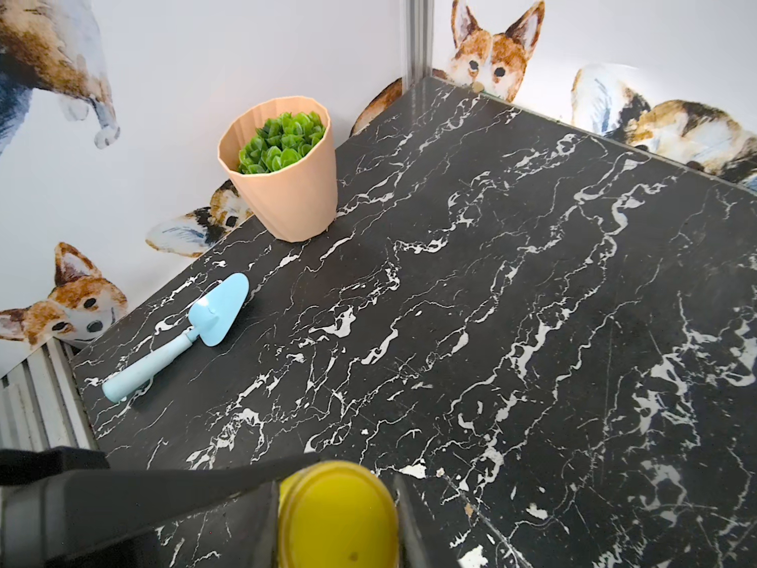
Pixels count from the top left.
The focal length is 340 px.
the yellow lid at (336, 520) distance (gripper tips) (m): 0.01
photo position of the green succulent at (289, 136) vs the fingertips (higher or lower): higher
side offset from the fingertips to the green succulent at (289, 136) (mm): 57 left
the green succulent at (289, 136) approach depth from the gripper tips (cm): 33
